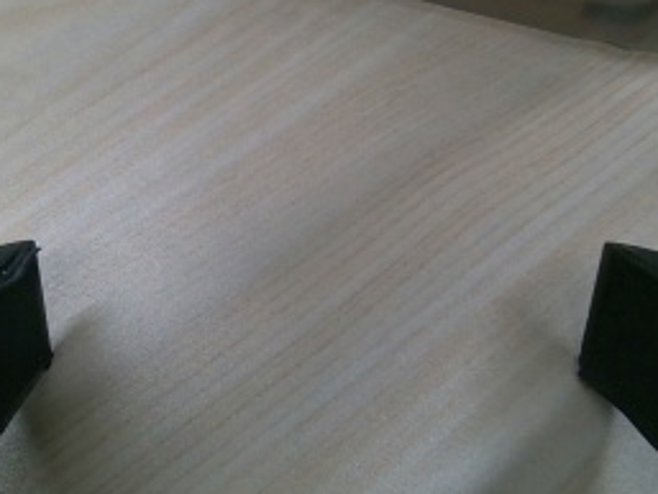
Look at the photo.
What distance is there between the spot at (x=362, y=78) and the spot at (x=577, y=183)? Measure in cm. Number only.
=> 5
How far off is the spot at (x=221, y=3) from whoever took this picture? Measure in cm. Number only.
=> 14
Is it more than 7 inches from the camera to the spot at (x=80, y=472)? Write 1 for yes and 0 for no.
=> 0
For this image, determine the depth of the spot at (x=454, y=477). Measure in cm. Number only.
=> 10
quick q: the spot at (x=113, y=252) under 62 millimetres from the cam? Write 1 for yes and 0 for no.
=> 0
